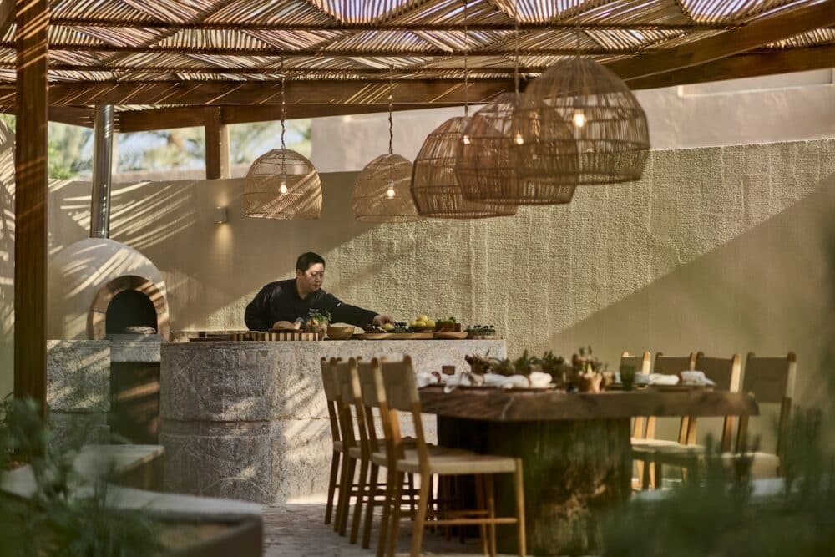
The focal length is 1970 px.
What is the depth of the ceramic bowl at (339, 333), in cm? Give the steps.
Endpoints: (326, 332), (354, 332)
Real size ≈ 17.1 cm
Size in pixels = 354 − 326 = 28 px
Depth = focal length × real size / size in pixels = 1970 × 17.1 / 28 = 1203.1 cm
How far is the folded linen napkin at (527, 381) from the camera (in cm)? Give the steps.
Endpoints: (502, 380), (551, 380)
Real size ≈ 20.7 cm
Size in pixels = 551 − 502 = 49 px
Depth = focal length × real size / size in pixels = 1970 × 20.7 / 49 = 832.2 cm
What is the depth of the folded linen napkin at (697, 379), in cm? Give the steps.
Endpoints: (680, 377), (713, 381)
Real size ≈ 14.0 cm
Size in pixels = √((713 − 680)² + (381 − 377)²) = 33 px
Depth = focal length × real size / size in pixels = 1970 × 14.0 / 33 = 835.8 cm
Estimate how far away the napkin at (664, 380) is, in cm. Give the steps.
Endpoints: (649, 379), (679, 380)
Real size ≈ 12.6 cm
Size in pixels = √((679 − 649)² + (380 − 379)²) = 30 px
Depth = focal length × real size / size in pixels = 1970 × 12.6 / 30 = 827.4 cm
